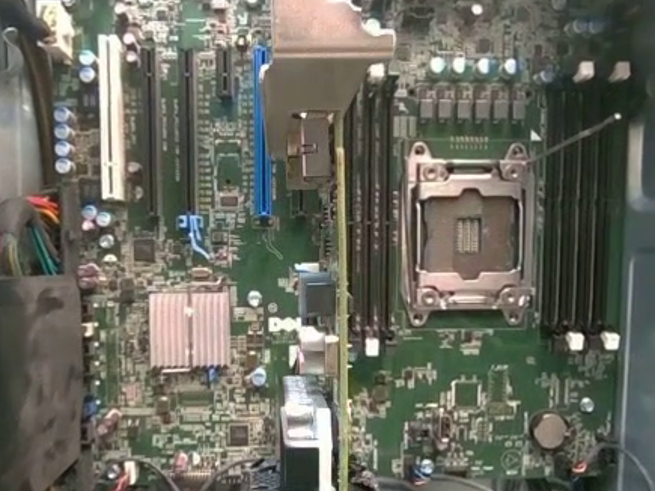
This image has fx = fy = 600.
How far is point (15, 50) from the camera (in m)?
0.281
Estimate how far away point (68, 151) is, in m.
0.320
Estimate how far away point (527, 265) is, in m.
0.338
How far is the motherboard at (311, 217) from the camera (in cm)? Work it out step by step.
Physical size ≈ 30.3 cm
Endpoints: (81, 226), (620, 206)
Size in the image = √((620 - 81)² + (226 - 206)²) = 539 px
Distance from the camera = focal length · physical size / size in the image = 600 · 30.3 / 539 = 33.7 cm
